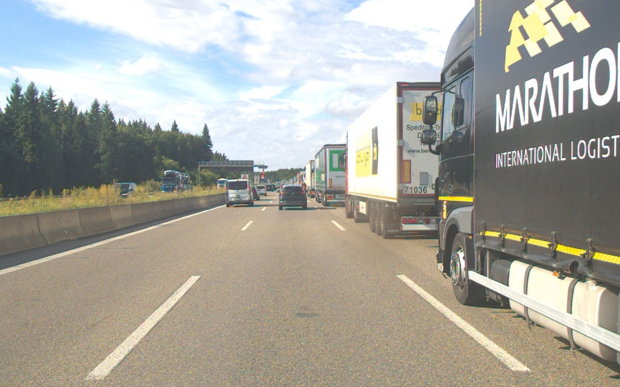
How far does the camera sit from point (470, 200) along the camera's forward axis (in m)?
8.19

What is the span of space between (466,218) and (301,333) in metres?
2.75

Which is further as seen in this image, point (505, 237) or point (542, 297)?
point (505, 237)

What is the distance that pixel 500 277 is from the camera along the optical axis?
23.7ft

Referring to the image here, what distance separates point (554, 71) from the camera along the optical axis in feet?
18.8

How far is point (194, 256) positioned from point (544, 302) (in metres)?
9.67

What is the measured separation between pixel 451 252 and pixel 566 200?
13.6ft

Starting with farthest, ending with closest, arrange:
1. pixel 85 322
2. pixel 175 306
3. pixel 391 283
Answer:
pixel 391 283 > pixel 175 306 > pixel 85 322

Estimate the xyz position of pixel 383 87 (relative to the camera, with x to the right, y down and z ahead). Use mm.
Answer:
(1818, -2508, 16524)

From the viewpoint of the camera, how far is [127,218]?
2658 cm

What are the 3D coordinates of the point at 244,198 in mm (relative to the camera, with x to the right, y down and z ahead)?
(-4790, 340, 48359)

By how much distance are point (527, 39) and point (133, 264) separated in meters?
9.03

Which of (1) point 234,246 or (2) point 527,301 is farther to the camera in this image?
(1) point 234,246

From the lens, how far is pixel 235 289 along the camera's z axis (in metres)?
9.86

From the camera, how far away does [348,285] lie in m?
10.3

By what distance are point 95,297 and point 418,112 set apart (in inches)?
387

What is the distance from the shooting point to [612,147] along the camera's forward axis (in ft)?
15.0

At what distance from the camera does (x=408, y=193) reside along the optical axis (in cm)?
1654

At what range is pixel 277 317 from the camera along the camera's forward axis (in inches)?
309

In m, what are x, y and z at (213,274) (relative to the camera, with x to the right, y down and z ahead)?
(-1.70, 1.35, 11.67)

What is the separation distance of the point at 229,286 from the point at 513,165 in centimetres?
517

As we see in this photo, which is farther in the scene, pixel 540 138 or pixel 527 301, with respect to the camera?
pixel 527 301

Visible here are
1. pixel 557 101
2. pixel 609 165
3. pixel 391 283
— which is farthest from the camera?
pixel 391 283
